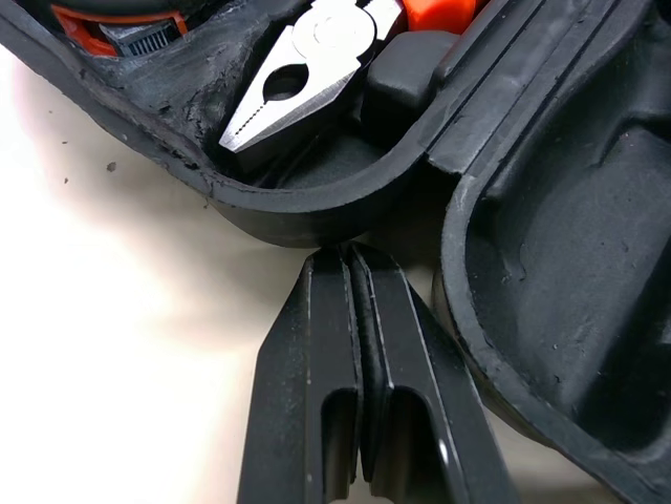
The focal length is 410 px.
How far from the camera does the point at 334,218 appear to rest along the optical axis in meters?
0.076

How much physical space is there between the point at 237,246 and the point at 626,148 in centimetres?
10.3

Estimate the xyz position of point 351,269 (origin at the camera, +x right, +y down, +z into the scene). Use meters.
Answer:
(0.003, 0.004, 0.084)

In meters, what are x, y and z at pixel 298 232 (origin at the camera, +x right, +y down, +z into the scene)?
(-0.007, -0.003, 0.082)

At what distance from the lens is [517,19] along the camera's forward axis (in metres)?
0.092

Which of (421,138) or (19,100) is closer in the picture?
(421,138)

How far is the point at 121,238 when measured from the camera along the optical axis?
113mm

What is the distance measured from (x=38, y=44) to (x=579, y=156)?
12.3cm

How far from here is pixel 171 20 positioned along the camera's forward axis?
10.6 centimetres

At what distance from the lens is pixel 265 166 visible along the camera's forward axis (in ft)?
0.321

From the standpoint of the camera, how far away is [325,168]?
3.98 inches

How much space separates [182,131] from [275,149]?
2.1cm

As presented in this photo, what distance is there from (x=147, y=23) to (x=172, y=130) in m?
0.037

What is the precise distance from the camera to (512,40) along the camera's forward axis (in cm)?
9.0

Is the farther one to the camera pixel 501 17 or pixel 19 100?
pixel 19 100

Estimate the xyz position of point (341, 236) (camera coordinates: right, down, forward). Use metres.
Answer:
(0.001, -0.003, 0.088)

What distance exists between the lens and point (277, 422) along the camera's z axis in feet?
0.177

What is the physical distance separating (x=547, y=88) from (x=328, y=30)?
0.052m

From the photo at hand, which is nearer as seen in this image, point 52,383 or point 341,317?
point 341,317

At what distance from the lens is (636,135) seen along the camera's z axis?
0.348 feet

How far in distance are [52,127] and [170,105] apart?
0.065m

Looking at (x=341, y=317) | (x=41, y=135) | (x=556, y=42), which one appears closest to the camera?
(x=341, y=317)

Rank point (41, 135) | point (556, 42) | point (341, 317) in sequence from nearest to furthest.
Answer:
point (341, 317) → point (556, 42) → point (41, 135)
